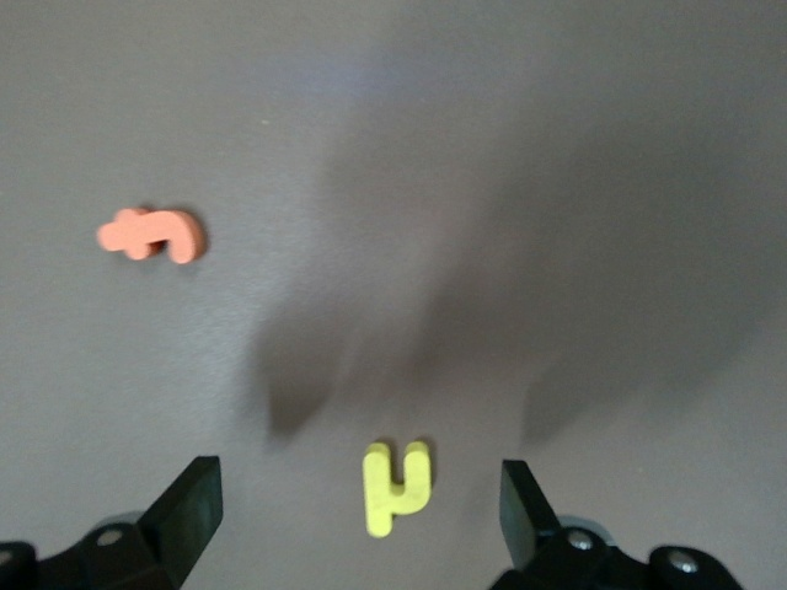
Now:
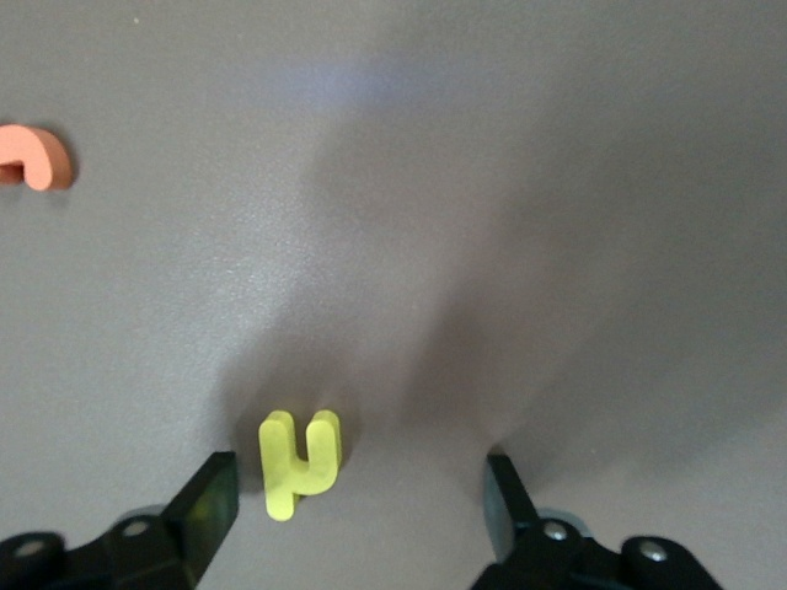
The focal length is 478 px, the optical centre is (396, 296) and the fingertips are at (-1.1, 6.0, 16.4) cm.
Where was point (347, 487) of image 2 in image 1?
[436, 505]
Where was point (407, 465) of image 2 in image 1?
[486, 485]
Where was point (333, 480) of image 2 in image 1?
[426, 500]
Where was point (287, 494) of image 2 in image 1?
[385, 514]
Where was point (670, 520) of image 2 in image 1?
[694, 528]
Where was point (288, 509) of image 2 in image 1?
[386, 527]
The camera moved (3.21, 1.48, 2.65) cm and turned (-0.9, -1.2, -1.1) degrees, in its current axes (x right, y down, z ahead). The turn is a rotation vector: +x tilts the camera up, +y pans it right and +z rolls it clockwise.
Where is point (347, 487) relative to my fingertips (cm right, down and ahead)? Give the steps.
In image 1: (436, 505)
Lens distortion: small
Without the rotation = (436, 505) rotated by (0.9, 1.2, 1.1) degrees = (442, 497)
Disparity in x = 442 − 347 = 95 px
Pixels from centre = 442 − 396 = 46 px
Depth = (focal length × move right − pixels from centre × move ahead) / disparity = (478 × 3.21 − 46 × 2.65) / 95 = (1534.38 − 121.9) / 95 = 1412.48 / 95 = 14.9 cm
Right of the camera = (x − centre x) × depth / focal length = (347 − 396) × 14.9 / 478 = -1.5 cm
Down from the camera = (y − centre y) × depth / focal length = (487 − 296) × 14.9 / 478 = 6.0 cm
Offset = (right, down, depth) − fingertips = (-1.5, 6.0, 14.9) − (-1.1, 6.0, 16.4) = (-0.4, 0.0, -1.5) cm
Between the fingers? yes
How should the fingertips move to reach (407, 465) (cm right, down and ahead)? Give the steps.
In image 1: (486, 485)
Lens distortion: small
Without the rotation = (486, 485) rotated by (0.9, 1.2, 1.1) degrees = (492, 479)
Disparity in x = 492 − 407 = 85 px
Pixels from centre = 492 − 396 = 96 px
Depth = (focal length × move right − pixels from centre × move ahead) / disparity = (478 × 3.21 − 96 × 2.65) / 85 = (1534.38 − 254.4) / 85 = 1279.98 / 85 = 15.1 cm
Right of the camera = (x − centre x) × depth / focal length = (407 − 396) × 15.1 / 478 = 0.3 cm
Down from the camera = (y − centre y) × depth / focal length = (465 − 296) × 15.1 / 478 = 5.3 cm
Offset = (right, down, depth) − fingertips = (0.3, 5.3, 15.1) − (-1.1, 6.0, 16.4) = (1.4, -0.7, -1.3) cm
Between the fingers? yes
